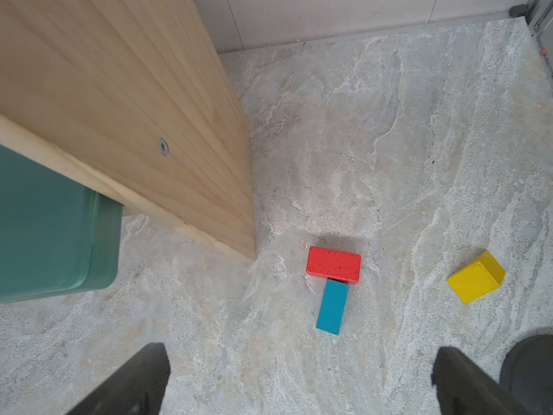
Which is closest to the pincers, the yellow block at column 480, row 278 or the blue block at column 332, row 308?
Answer: the blue block
How much left-right adjustment before the fingers are lined up with the red block at column 332, row 264 in inches?
Answer: 1.3 inches to the right
Would the gripper still be short of the red block at column 332, row 264 after advancing 4 inches in the direction it points?
Answer: yes
